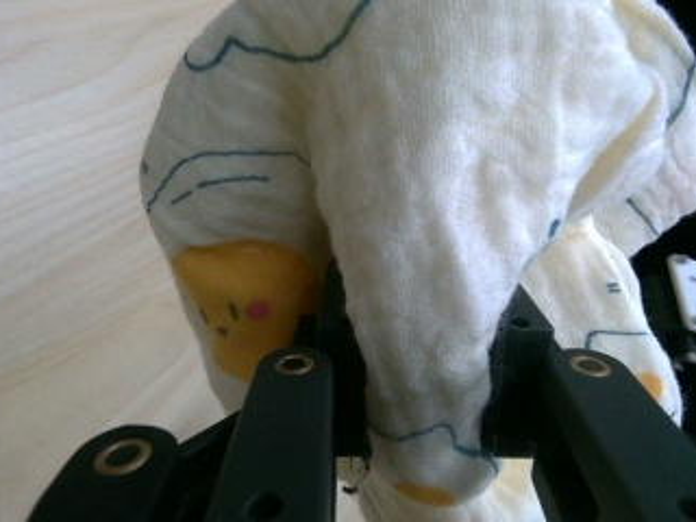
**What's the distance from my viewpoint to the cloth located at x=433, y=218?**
About 6.7 cm from the camera.

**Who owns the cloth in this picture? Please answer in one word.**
Unknown

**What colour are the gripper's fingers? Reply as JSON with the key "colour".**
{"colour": "black"}

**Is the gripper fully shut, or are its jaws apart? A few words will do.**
Partly open, jaws apart around fabric

